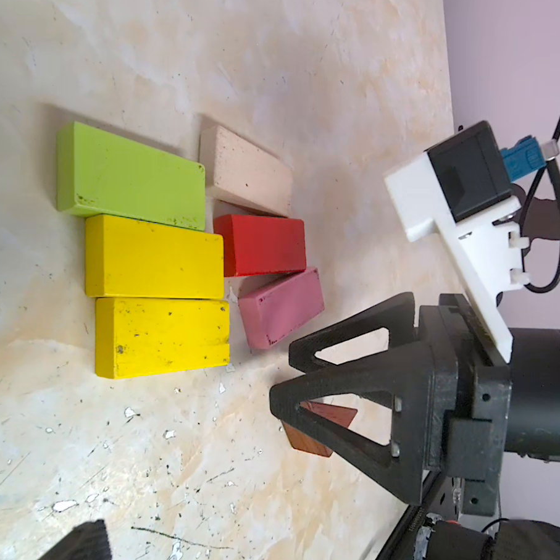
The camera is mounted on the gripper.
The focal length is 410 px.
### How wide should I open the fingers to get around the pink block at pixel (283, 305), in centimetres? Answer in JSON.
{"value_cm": 3.0}

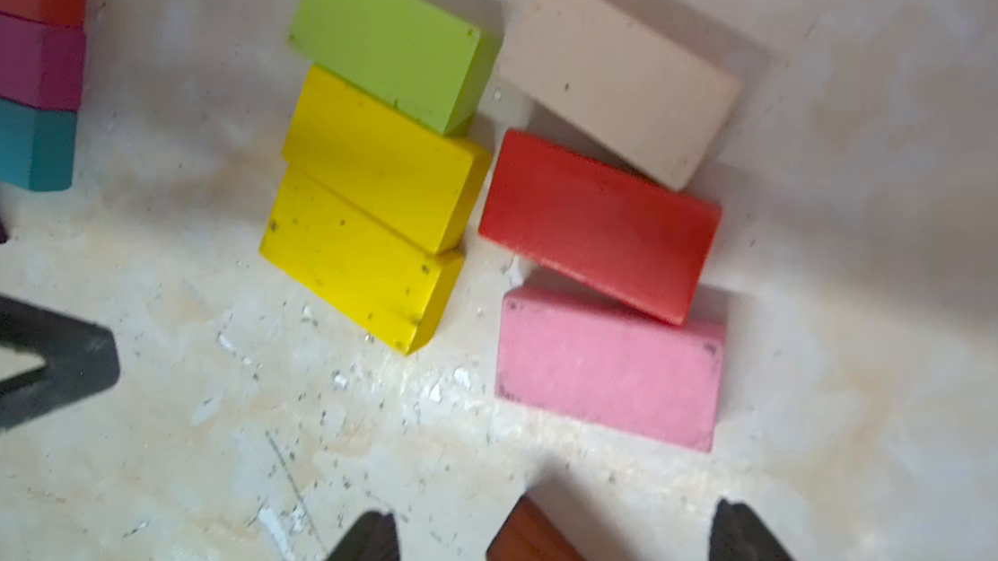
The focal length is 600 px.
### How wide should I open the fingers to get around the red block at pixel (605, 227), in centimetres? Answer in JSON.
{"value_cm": 3.0}

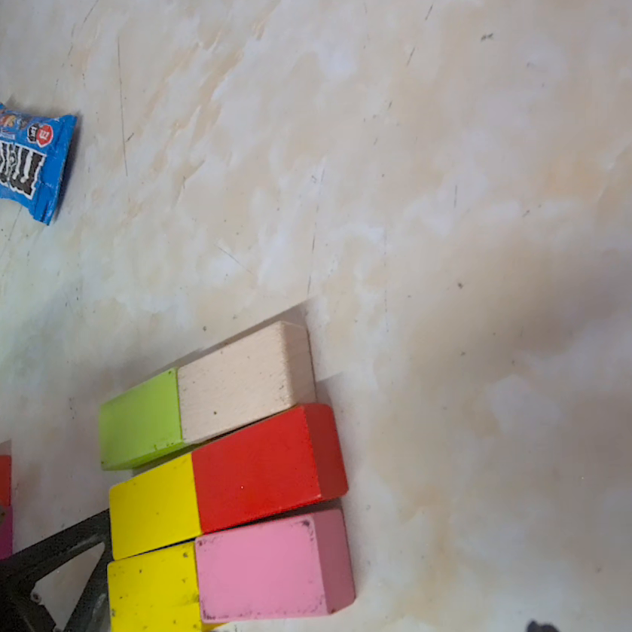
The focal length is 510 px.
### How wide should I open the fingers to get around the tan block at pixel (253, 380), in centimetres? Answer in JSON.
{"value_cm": 3.1}

